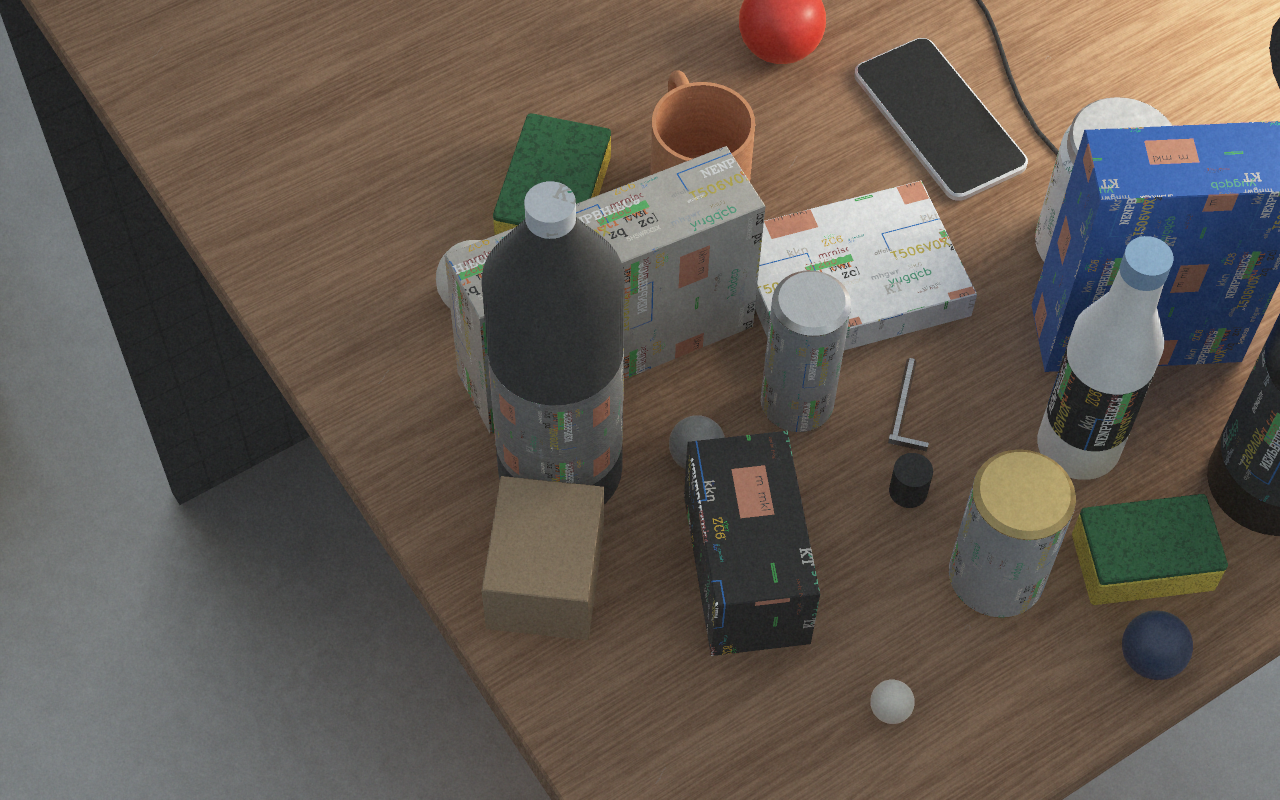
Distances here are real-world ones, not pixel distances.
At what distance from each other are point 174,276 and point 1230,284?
3.822ft

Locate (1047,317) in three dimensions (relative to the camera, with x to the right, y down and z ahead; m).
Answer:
(0.294, -0.060, 1.538)

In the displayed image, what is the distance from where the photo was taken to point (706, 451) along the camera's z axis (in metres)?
1.428

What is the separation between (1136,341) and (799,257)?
29.0cm

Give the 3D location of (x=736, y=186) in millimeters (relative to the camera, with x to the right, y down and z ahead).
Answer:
(66, -146, 1453)

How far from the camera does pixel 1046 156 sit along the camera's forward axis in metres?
1.660

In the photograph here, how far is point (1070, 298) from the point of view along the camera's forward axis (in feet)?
4.835

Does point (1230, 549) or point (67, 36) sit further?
point (67, 36)

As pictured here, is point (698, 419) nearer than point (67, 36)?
Yes

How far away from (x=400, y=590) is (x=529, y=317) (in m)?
1.268

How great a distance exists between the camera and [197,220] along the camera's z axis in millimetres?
1617

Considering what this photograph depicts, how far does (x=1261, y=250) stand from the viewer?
1.439 metres

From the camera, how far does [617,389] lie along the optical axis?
1.387 meters

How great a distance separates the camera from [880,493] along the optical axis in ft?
4.924

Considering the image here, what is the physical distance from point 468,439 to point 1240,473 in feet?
1.760

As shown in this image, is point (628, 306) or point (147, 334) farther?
point (147, 334)

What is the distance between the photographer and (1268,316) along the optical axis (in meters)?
1.584
